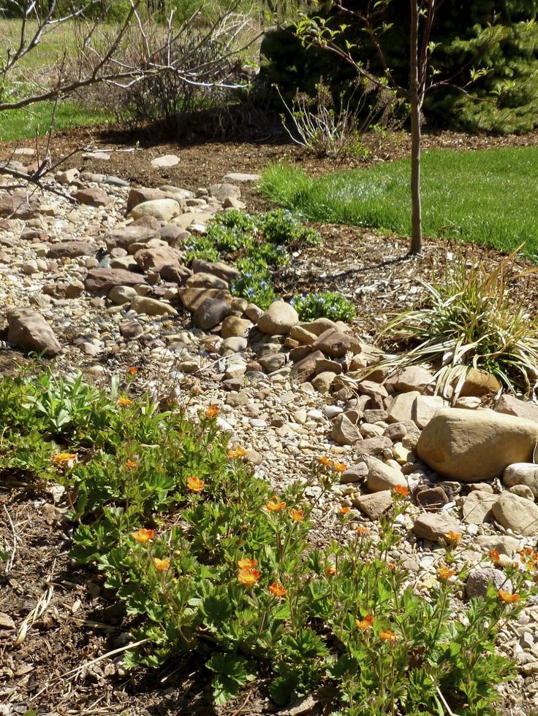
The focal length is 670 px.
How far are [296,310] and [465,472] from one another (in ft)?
6.11

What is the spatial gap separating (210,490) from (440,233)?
142 inches

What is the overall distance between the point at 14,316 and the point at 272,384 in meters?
1.62

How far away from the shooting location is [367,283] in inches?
196

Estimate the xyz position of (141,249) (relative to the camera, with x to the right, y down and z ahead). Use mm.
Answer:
(-1034, -877, 5449)

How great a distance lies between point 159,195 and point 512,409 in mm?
4309

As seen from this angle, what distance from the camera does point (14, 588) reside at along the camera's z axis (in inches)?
93.2

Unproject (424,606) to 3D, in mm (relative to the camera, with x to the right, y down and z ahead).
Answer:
(491, 786, 2127)

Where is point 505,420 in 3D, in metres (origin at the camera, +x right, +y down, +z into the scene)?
(1.12, 0.30, 3.18)

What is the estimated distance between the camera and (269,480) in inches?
122

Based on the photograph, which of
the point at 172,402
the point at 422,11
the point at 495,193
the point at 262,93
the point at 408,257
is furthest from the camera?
the point at 262,93

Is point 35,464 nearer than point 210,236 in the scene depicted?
Yes

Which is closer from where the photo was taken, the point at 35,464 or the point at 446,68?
the point at 35,464

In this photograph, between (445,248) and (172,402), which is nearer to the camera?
(172,402)

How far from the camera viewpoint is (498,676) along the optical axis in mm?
1942

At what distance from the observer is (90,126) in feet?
33.6

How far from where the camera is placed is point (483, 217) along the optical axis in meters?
5.71

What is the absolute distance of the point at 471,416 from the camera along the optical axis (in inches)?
125

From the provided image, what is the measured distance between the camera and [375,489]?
305 centimetres

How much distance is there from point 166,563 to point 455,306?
2.87 meters

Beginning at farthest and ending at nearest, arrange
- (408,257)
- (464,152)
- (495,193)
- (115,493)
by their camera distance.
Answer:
(464,152) → (495,193) → (408,257) → (115,493)

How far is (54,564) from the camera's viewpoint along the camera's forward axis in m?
2.47

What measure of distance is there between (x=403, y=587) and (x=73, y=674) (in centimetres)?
119
